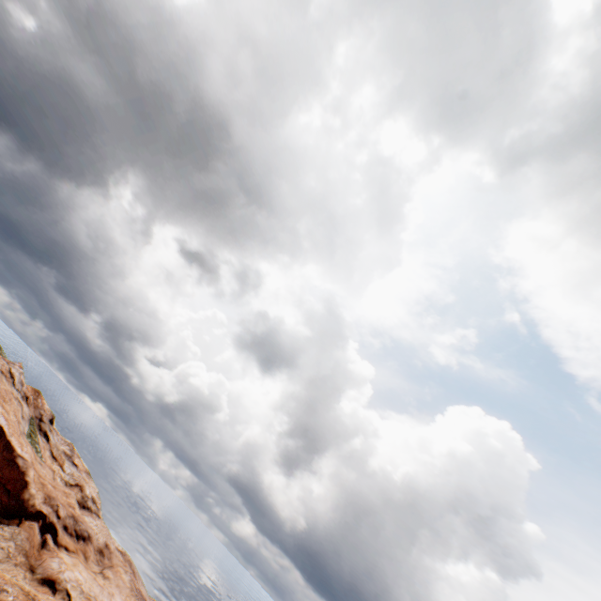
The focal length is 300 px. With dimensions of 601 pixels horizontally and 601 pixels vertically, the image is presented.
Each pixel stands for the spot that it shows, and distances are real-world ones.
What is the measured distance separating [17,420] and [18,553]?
15396mm

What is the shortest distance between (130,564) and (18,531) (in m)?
18.1

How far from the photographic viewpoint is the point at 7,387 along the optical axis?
37.8 m

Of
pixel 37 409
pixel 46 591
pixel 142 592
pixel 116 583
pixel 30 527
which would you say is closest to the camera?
pixel 46 591

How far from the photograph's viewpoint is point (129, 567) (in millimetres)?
39562

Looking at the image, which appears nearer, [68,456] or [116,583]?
[116,583]

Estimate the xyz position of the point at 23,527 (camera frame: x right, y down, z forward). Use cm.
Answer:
(-2708, 2213, 2933)

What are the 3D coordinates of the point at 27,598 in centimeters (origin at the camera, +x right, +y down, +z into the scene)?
(-2156, 2356, 2375)

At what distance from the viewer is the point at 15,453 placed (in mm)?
30234

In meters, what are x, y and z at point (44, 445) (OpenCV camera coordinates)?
(-36.46, 20.67, 42.81)

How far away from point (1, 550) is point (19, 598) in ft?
18.4

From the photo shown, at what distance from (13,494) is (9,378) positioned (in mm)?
16053

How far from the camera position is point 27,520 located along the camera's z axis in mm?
29938

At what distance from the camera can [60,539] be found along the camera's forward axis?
106ft

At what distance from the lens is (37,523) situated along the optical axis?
30.4 m

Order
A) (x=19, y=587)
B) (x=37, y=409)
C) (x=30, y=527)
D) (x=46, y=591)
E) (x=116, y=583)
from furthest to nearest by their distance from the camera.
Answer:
(x=37, y=409), (x=116, y=583), (x=30, y=527), (x=46, y=591), (x=19, y=587)

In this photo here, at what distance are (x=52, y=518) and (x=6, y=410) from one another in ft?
41.2

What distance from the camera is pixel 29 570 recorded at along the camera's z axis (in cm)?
2766

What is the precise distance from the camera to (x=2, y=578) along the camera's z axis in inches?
921

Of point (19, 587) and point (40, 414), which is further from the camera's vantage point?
point (40, 414)

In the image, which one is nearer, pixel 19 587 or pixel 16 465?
pixel 19 587

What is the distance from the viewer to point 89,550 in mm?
35156

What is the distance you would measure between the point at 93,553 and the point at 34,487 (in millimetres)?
11736
